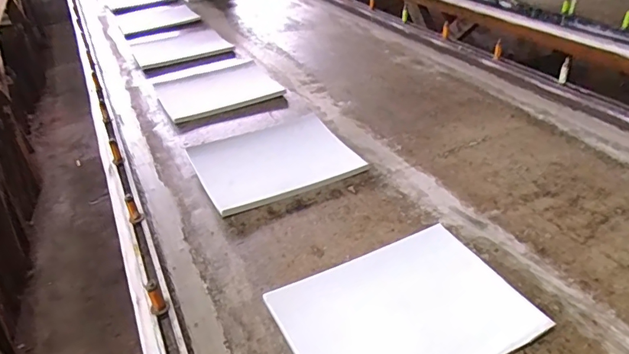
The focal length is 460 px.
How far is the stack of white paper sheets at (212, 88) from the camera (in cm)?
113.2
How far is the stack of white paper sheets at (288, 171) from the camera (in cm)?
83.7
